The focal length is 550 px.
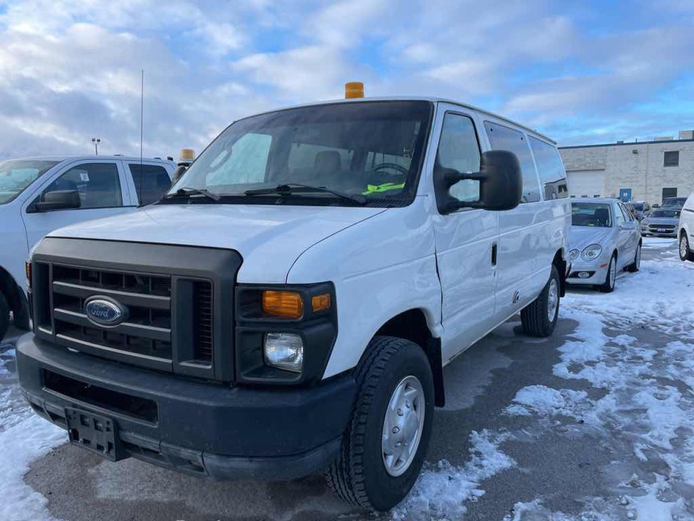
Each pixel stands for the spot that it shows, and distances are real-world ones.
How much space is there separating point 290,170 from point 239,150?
1.90 ft

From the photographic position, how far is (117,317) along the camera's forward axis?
2373 millimetres

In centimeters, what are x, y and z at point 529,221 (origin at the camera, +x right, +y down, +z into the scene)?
(159, -34, 478)

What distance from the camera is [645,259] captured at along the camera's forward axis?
13.9 m

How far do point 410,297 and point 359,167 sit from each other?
848 millimetres

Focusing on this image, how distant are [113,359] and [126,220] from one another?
0.81 meters

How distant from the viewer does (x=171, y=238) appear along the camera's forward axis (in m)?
2.40

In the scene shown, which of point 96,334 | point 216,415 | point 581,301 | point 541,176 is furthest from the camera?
point 581,301

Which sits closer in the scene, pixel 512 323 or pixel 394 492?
pixel 394 492

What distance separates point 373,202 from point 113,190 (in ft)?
14.9

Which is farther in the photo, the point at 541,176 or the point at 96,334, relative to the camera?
the point at 541,176

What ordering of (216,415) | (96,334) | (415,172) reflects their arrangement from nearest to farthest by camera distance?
(216,415)
(96,334)
(415,172)

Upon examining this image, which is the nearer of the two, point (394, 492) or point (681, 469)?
point (394, 492)

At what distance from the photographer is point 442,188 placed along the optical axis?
10.4ft

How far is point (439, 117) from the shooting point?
133 inches

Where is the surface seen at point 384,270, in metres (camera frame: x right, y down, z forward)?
(0.18, 0.05, 2.60)

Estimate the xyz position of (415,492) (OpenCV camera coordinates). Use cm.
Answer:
(36, 124, 294)

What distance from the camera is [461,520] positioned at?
2703 mm

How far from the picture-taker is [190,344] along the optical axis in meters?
2.23

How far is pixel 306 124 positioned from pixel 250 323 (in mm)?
1862

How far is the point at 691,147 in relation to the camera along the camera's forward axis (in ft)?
159

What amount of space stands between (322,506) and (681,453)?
2.26 meters

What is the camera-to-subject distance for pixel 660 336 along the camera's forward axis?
6.16 metres
